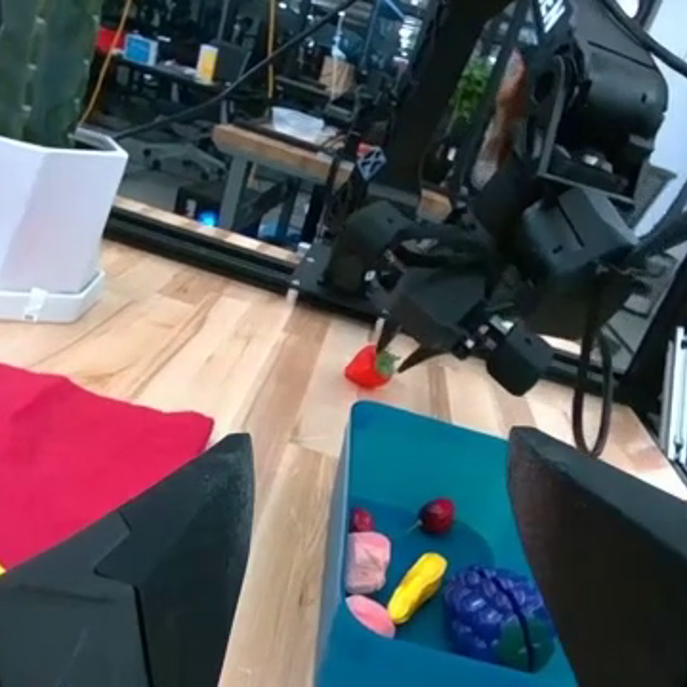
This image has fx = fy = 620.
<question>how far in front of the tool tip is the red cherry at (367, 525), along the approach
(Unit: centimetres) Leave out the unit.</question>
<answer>20.9</answer>
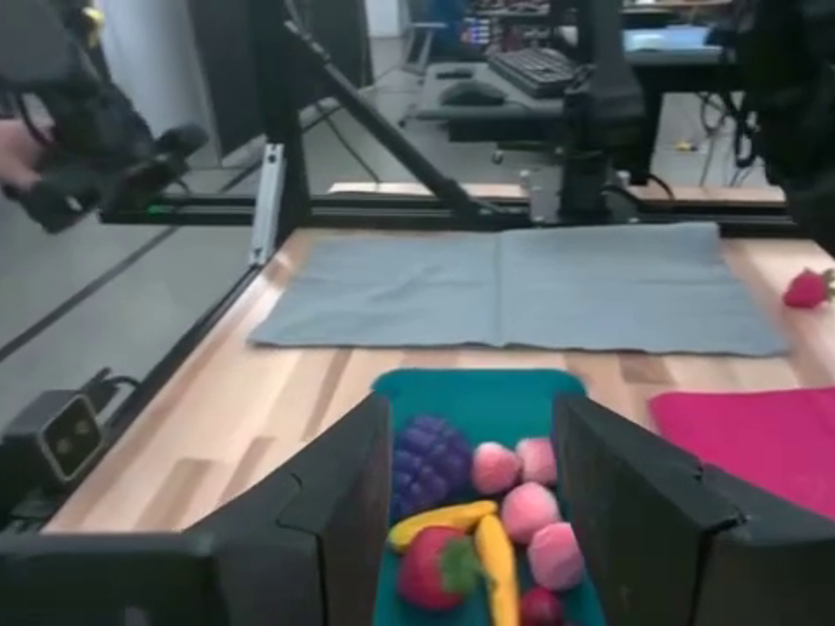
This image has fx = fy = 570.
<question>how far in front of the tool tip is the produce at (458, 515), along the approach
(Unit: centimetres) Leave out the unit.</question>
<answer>15.9</answer>
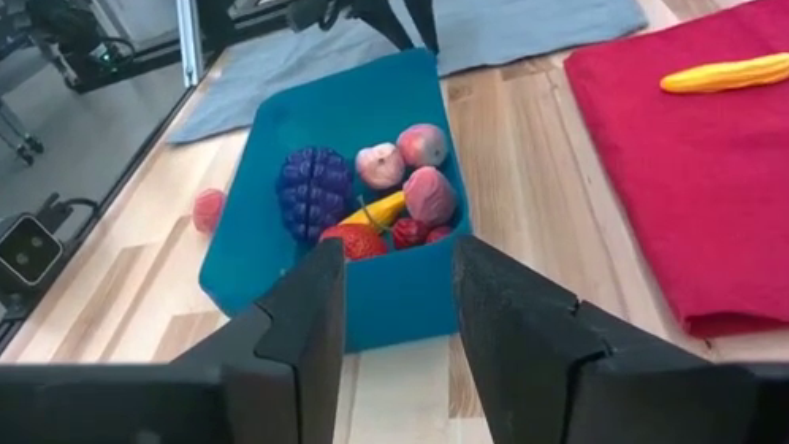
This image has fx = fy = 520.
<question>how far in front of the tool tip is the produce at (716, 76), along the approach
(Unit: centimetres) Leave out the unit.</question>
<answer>19.9</answer>
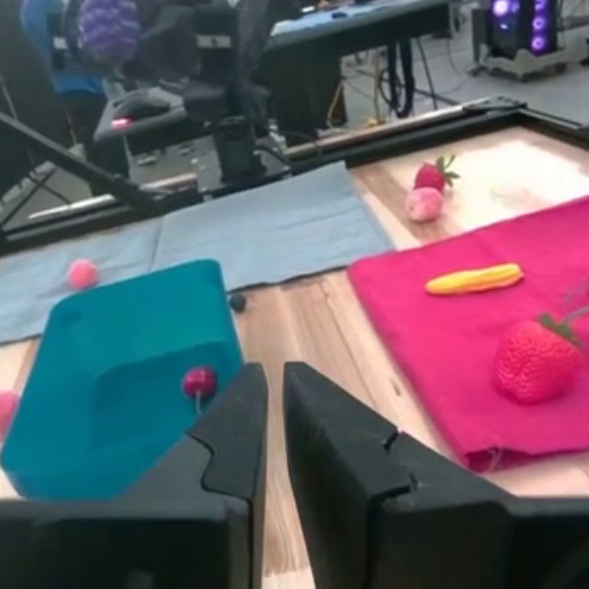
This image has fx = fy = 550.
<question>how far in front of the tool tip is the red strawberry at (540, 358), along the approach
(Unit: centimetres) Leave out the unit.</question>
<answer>15.8</answer>
